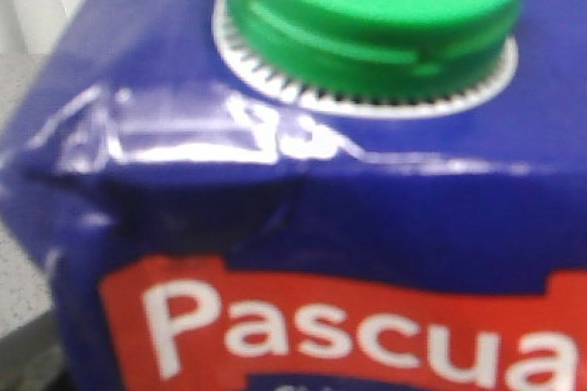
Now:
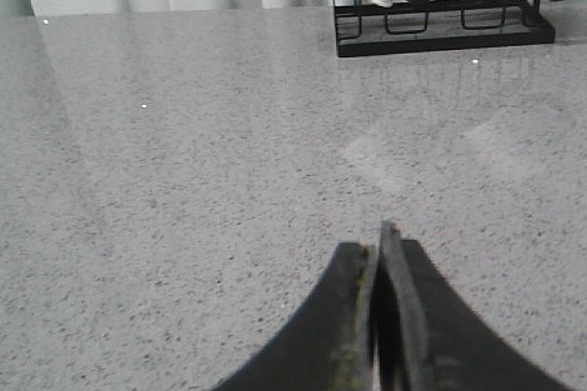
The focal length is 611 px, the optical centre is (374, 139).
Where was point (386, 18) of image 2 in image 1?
hidden
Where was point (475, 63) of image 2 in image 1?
hidden
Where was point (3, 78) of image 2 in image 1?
out of view
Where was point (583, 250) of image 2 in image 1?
out of view
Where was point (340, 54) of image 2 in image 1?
hidden
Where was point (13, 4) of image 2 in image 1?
out of view
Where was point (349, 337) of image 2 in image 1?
on the gripper
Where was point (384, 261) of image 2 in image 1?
on the gripper
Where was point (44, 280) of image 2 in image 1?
out of view
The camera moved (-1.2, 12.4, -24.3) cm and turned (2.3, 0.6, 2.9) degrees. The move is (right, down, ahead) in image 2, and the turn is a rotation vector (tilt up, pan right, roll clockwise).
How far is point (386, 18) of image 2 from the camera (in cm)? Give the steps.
In image 1: hidden, so can't triangulate
Depth ≈ 71.0 cm
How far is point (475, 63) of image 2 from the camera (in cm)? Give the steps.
In image 1: hidden, so can't triangulate
Depth ≈ 60.9 cm
